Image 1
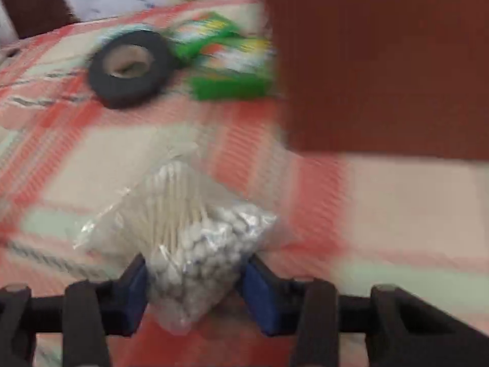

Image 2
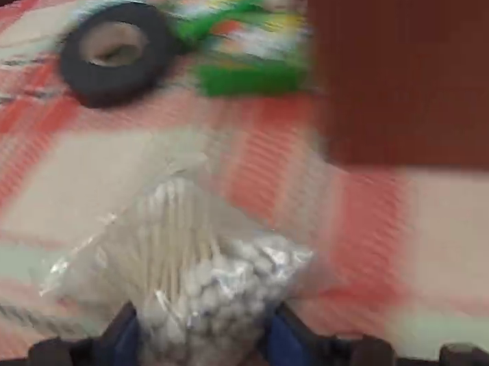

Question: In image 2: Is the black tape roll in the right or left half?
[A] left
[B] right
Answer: [A]

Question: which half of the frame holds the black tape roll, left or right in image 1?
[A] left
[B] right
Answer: [A]

